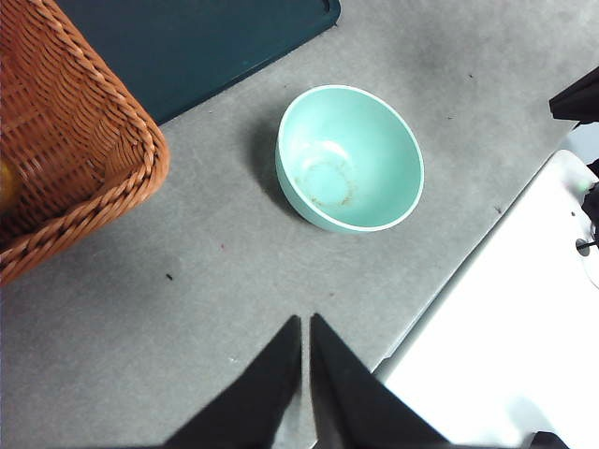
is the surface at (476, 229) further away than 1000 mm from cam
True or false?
false
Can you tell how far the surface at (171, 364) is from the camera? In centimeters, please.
28.1 cm
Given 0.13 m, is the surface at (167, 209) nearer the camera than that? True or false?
false
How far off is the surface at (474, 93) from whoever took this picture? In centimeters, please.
47.2 cm
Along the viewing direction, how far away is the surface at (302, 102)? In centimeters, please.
32.7 cm
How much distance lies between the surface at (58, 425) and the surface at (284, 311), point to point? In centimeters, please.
15.5 cm
